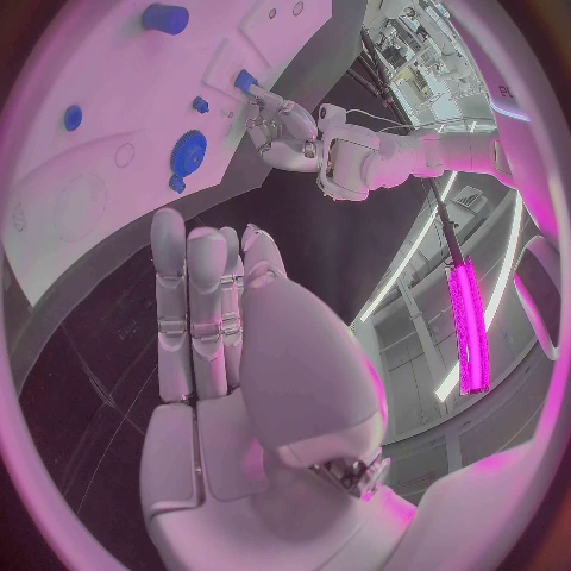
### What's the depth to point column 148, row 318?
0.6m

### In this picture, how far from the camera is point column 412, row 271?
2.5m

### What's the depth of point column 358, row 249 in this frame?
1.0m

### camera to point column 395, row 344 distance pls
2.2m

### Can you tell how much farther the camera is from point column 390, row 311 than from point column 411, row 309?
0.6m

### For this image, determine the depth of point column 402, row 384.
1.7m

